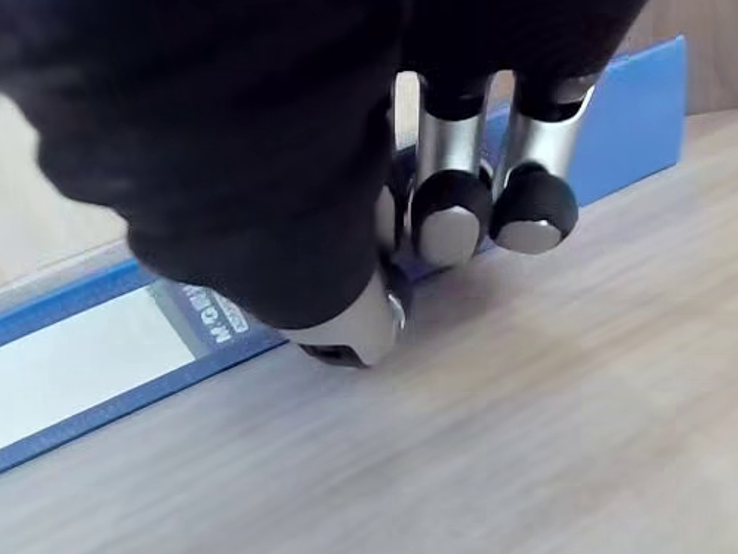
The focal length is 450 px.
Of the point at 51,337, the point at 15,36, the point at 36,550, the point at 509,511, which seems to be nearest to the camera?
the point at 15,36

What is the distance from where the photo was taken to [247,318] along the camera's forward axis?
138mm

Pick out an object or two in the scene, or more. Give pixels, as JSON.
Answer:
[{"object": "blue folder", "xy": [629, 118]}]

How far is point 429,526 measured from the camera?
7.1cm

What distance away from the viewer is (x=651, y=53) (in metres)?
0.18

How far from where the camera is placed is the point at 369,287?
88mm

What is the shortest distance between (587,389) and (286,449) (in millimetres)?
69

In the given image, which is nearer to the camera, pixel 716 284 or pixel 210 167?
pixel 210 167

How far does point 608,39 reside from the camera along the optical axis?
0.07 meters

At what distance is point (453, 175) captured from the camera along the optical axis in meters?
0.11

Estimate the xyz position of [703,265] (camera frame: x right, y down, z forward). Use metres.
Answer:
(0.086, -0.003, 0.112)

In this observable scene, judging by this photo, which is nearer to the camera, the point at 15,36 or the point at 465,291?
the point at 15,36

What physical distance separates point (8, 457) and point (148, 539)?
0.08 m

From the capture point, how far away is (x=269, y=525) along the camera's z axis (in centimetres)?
8.5

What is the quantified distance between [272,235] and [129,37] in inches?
1.13

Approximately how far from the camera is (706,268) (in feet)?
0.36

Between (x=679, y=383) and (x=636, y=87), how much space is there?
0.14 metres

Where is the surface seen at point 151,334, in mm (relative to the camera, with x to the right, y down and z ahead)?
(-64, 17, 133)
